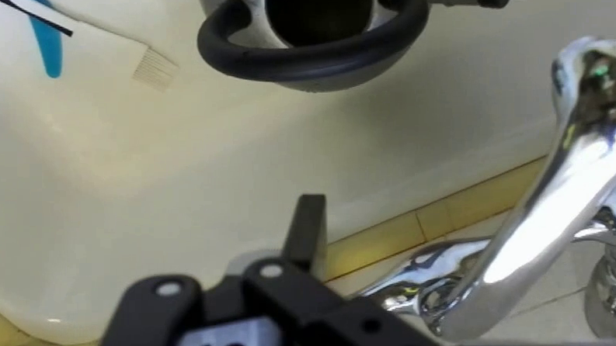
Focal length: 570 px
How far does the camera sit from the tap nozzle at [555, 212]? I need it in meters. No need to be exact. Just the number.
0.18

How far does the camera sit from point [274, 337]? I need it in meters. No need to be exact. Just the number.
0.12

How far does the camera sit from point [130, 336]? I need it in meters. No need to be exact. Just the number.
0.10

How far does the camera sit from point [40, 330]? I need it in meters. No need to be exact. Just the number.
0.52

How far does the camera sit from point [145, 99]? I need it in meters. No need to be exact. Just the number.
0.56

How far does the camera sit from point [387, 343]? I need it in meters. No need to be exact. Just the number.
0.09

